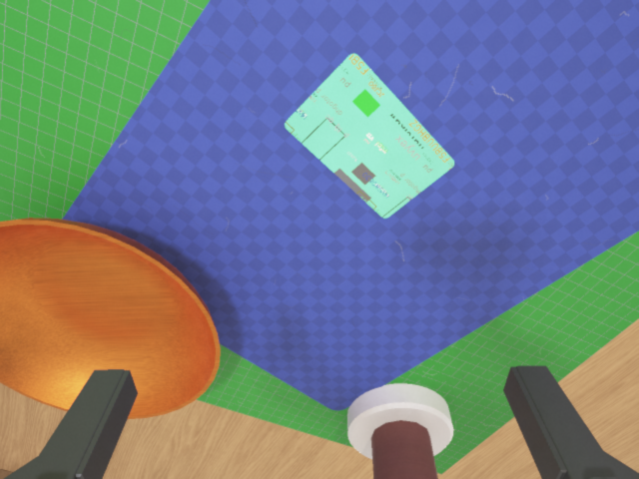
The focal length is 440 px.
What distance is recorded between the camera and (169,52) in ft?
0.731

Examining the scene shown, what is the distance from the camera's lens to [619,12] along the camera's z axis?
8.06 inches

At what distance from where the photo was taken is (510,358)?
0.343 m

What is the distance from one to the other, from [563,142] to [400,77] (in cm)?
9.9

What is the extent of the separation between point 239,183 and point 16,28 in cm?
13.4

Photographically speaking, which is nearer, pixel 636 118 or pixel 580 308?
pixel 636 118

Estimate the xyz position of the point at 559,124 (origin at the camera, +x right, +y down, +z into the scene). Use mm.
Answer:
(130, -62, 235)

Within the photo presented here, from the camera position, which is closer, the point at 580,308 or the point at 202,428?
the point at 580,308

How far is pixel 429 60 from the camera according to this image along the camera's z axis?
22.0 centimetres

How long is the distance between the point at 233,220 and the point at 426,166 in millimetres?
124

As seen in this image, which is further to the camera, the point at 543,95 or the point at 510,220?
the point at 510,220

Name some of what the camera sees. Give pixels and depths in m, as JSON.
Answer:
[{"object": "bowl", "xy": [99, 316], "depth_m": 0.326}, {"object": "card", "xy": [368, 138], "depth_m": 0.243}]

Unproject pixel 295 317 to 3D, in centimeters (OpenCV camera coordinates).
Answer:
(-1.8, 5.8, 32.5)

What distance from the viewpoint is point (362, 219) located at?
0.274 m

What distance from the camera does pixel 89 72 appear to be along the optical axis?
0.230m

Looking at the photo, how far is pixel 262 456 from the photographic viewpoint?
1.591 m

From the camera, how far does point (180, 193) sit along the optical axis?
0.268 metres

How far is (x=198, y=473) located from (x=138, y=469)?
0.757 ft
